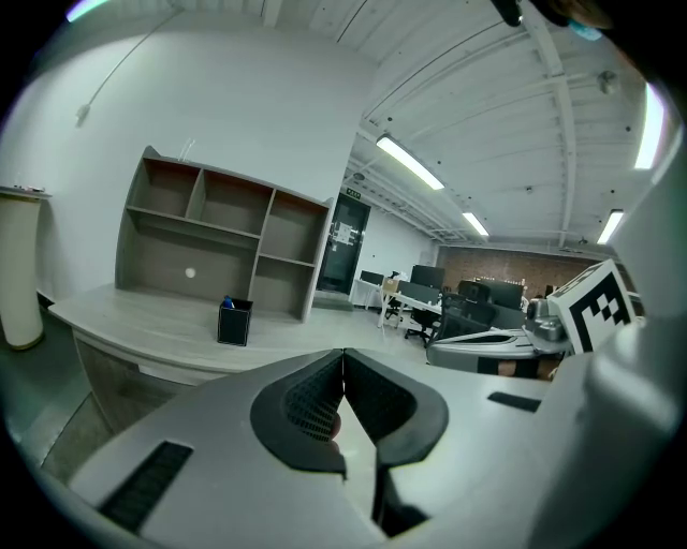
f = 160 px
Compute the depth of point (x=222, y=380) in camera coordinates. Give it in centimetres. Roughly 5.9cm.
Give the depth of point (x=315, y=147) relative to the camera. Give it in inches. The depth is 29.2in.
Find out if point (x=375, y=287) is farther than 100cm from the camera Yes
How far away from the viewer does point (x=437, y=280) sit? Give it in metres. Roughly 2.274m.
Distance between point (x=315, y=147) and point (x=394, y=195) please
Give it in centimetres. approx 324.0cm
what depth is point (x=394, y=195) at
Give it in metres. I'd say 3.463m.
